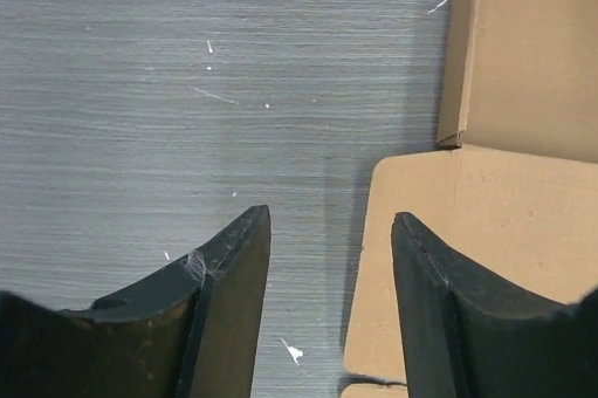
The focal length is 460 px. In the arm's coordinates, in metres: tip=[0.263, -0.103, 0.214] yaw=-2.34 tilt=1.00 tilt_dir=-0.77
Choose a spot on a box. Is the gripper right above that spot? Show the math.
Box: at (570, 187)
Going straight down, the gripper lands at: (328, 215)
Gap right in the image ≈ 0.160 m
Gap up in the image ≈ 0.019 m
Image right, in the arm's axes = (cos(yaw), sin(yaw)) = (cos(-2.34), sin(-2.34)) = (-0.696, -0.718)
Image up, in the arm's axes = (-sin(yaw), cos(yaw)) = (0.718, -0.696)
Move = gap right × image right + gap up × image up = 0.160 × (-0.696, -0.718) + 0.019 × (0.718, -0.696) = (-0.098, -0.128) m
New position = tip + move = (0.263, -0.103) + (-0.098, -0.128) = (0.165, -0.231) m
Distance to move = √((-0.098)² + (-0.128)²) = 0.161 m
Lined up (within 0.02 m)? 0.161 ≥ 0.02, so no
